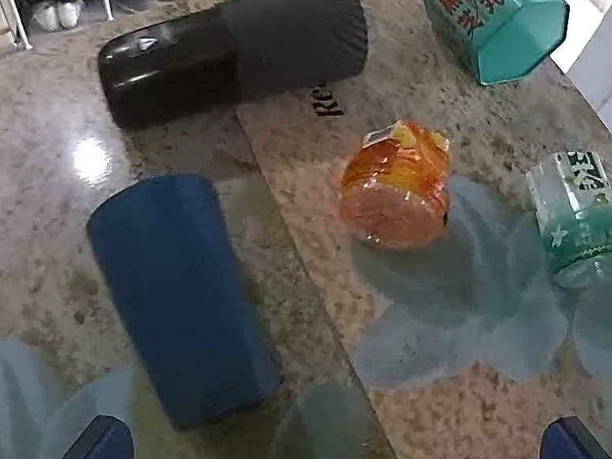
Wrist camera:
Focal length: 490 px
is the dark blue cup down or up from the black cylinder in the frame Down
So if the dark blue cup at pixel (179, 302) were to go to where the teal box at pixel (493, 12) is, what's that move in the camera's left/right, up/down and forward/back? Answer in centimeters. Right 18.9 cm, then up 21.6 cm, then forward 10.9 cm
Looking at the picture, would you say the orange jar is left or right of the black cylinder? Right
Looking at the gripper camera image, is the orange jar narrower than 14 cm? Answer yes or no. Yes
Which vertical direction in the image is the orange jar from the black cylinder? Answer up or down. Down
